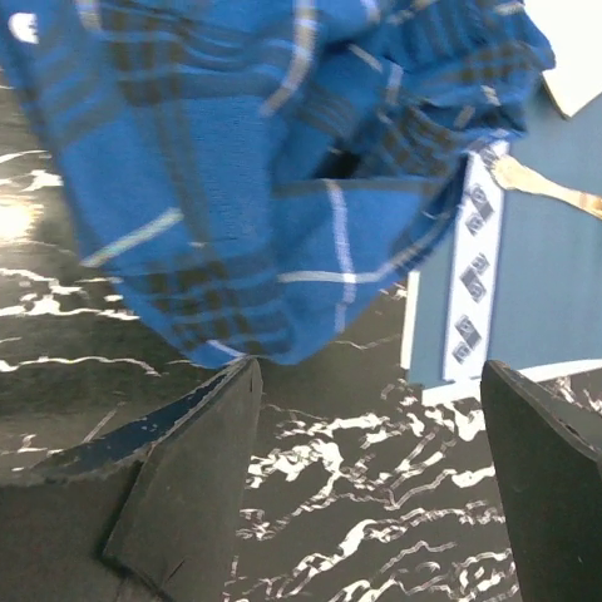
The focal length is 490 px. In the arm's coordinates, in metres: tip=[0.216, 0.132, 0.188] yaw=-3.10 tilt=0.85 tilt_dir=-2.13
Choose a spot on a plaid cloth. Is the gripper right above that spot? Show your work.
Plaid cloth: pixel (260, 153)
Where the gripper would land: (213, 290)
Offset right in the picture ~ -0.019 m (measured parallel to the ground, though from here the point appears right of the landing spot)
Offset up in the picture ~ 0.065 m
Picture right, in the arm's axes = (cos(yaw), sin(yaw)) = (cos(-3.10), sin(-3.10)) = (-0.999, -0.042)
Picture up, in the arm's axes = (-sin(yaw), cos(yaw)) = (0.042, -0.999)
Move = offset right * picture right + offset up * picture up = -0.019 * (-0.999, -0.042) + 0.065 * (0.042, -0.999) = (0.022, -0.064) m
New position = tip + move = (0.216, 0.132) + (0.022, -0.064) = (0.238, 0.068) m
Distance to move = sqrt(0.022**2 + (-0.064)**2) = 0.068 m
Lined up (within 0.02 m)? 0.068 >= 0.02, so no
